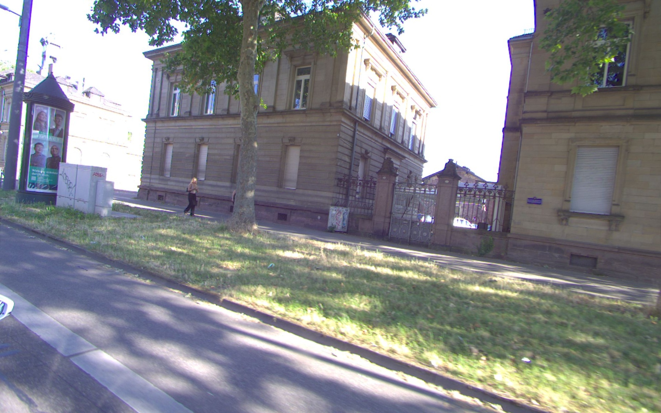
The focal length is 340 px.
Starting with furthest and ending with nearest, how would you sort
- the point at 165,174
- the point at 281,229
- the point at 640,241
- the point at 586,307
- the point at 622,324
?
the point at 165,174 > the point at 281,229 > the point at 640,241 > the point at 586,307 > the point at 622,324

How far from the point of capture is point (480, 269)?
9294 millimetres

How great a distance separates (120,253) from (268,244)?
359 cm

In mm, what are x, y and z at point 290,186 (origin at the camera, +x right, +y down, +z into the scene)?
(-2128, -1416, 17253)

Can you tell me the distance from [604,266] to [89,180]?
55.6ft

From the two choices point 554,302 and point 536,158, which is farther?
point 536,158

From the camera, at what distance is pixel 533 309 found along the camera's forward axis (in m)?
5.59

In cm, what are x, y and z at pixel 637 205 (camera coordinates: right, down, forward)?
(907, -28, 1008)

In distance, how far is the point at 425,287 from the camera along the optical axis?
631 cm

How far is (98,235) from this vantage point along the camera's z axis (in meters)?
8.18

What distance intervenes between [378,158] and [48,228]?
14.8m

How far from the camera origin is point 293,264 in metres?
7.26

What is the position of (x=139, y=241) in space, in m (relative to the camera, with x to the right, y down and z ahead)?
(-4.47, 0.56, 7.90)

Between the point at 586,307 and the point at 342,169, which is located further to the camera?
the point at 342,169

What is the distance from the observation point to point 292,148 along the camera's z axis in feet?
56.7

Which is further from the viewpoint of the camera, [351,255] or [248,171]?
[248,171]

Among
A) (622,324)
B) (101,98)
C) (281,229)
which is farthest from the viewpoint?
(101,98)

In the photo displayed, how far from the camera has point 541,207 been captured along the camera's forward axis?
37.3 ft

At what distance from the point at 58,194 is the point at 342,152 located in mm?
11415

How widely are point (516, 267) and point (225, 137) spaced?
15.9 m

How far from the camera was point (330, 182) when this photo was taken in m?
15.6

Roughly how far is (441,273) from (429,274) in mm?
556

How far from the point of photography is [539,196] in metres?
11.4
